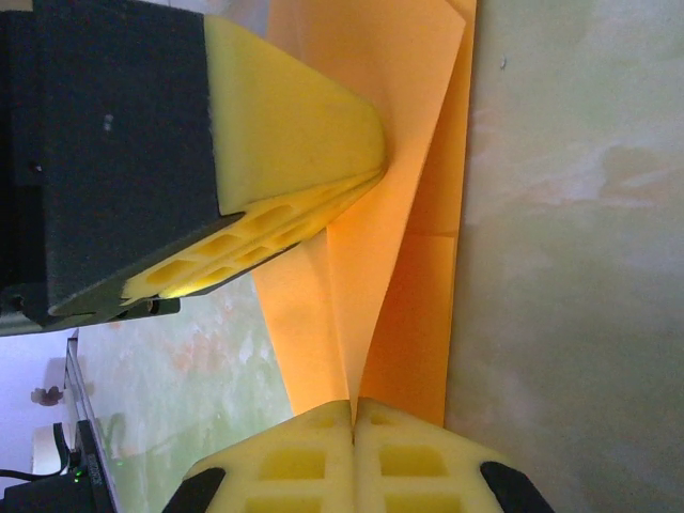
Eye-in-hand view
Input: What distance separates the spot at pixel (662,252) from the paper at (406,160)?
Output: about 5 cm
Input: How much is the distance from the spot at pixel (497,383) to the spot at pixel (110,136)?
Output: about 8 cm
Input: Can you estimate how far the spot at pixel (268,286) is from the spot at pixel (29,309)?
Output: about 8 cm
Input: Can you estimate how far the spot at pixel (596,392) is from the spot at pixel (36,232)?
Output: about 11 cm
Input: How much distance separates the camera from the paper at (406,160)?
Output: about 9 cm
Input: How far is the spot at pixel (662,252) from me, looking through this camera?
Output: about 6 cm
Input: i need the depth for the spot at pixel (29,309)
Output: about 7 cm
